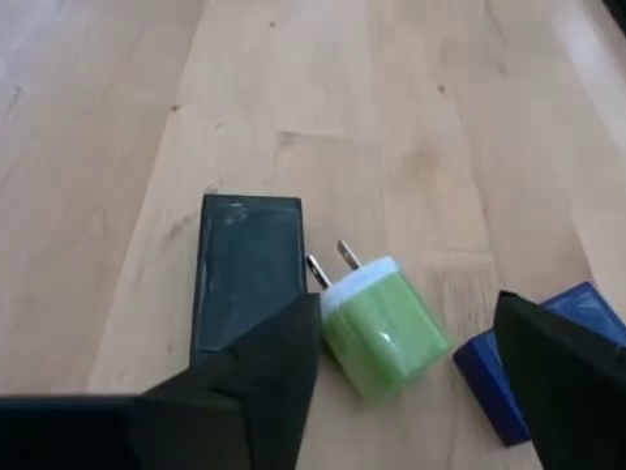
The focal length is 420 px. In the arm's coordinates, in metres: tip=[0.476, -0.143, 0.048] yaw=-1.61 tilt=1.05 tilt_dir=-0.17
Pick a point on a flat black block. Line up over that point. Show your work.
Flat black block: at (249, 272)
Where the gripper would land: (386, 342)
Error right in the image: about -0.043 m
Error up in the image: about 0.020 m
Image right, in the arm's axes = (cos(yaw), sin(yaw)) = (cos(-1.61), sin(-1.61)) = (-0.039, -0.999)
Image up, in the arm's axes = (-sin(yaw), cos(yaw)) = (0.999, -0.039)
Move = error right * image right + error up * image up = -0.043 * (-0.039, -0.999) + 0.020 * (0.999, -0.039) = (0.022, 0.042) m
Goal = tip + move = (0.476, -0.143) + (0.022, 0.042) = (0.498, -0.101) m
Distance to move = sqrt(0.022^2 + 0.042^2) = 0.047 m
Lined up to begin with (within 0.02 m)? 0.047 >= 0.02, so no
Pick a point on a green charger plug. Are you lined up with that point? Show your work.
Green charger plug: at (384, 325)
Where the gripper would land: (386, 342)
Error right in the image: about -0.001 m
Error up in the image: about 0.005 m
Image right, in the arm's axes = (cos(yaw), sin(yaw)) = (cos(-1.61), sin(-1.61)) = (-0.039, -0.999)
Image up, in the arm's axes = (-sin(yaw), cos(yaw)) = (0.999, -0.039)
Move = error right * image right + error up * image up = -0.001 * (-0.039, -0.999) + 0.005 * (0.999, -0.039) = (0.005, 0.001) m
Goal = tip + move = (0.476, -0.143) + (0.005, 0.001) = (0.481, -0.142) m
Distance to move = sqrt(0.005^2 + 0.001^2) = 0.005 m
Lined up (within 0.02 m)? 0.005 < 0.02, so yes
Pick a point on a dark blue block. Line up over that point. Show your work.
Dark blue block: at (588, 310)
Where the gripper would land: (386, 342)
Error right in the image: about 0.076 m
Error up in the image: about 0.020 m
Image right, in the arm's axes = (cos(yaw), sin(yaw)) = (cos(-1.61), sin(-1.61)) = (-0.039, -0.999)
Image up, in the arm's axes = (-sin(yaw), cos(yaw)) = (0.999, -0.039)
Move = error right * image right + error up * image up = 0.076 * (-0.039, -0.999) + 0.020 * (0.999, -0.039) = (0.017, -0.077) m
Goal = tip + move = (0.476, -0.143) + (0.017, -0.077) = (0.493, -0.220) m
Distance to move = sqrt(0.017^2 + (-0.077)^2) = 0.079 m
Lined up to begin with (within 0.02 m)? 0.079 >= 0.02, so no
